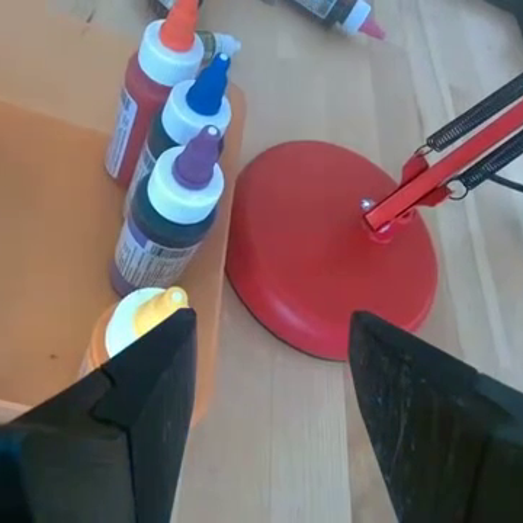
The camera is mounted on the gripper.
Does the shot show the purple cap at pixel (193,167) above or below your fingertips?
In the shot, the purple cap at pixel (193,167) is above the fingertips.
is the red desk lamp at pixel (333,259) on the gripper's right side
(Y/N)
Y
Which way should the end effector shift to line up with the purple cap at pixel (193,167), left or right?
Looks like left.
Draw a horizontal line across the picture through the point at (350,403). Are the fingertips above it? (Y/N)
Y.
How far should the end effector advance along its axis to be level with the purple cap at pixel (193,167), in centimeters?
Looks like 7.2 cm.
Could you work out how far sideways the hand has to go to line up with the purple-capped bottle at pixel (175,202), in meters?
About 0.030 m left, I think.
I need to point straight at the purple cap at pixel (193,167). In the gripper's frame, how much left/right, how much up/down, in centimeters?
The alignment correction needed for the purple cap at pixel (193,167) in the end effector's frame is 2.3 cm left and 2.8 cm up.
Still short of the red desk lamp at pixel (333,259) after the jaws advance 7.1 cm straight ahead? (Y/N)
Y
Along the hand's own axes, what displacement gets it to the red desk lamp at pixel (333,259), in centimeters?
Shift 5.0 cm right, 4.2 cm down and 16.5 cm forward.
